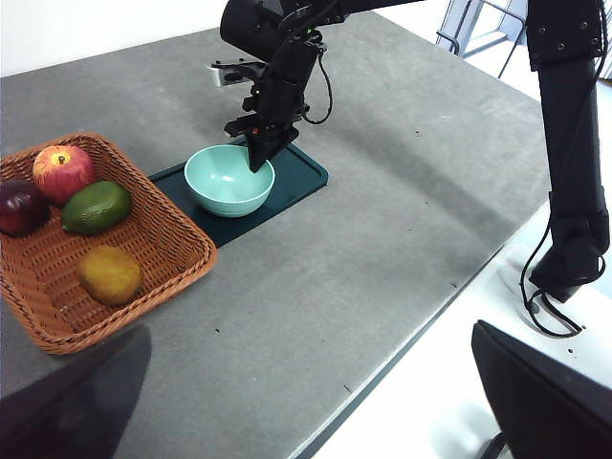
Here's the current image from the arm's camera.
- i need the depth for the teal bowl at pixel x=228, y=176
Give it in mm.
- roughly 644 millimeters
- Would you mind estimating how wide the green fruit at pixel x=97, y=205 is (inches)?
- roughly 2.2 inches
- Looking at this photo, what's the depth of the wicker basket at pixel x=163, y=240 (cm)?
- roughly 53.7 centimeters
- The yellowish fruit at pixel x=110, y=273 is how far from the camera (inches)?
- roughly 18.2 inches
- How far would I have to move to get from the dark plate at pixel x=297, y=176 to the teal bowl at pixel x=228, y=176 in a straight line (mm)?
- roughly 115 millimeters
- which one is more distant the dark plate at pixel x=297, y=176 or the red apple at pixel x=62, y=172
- the dark plate
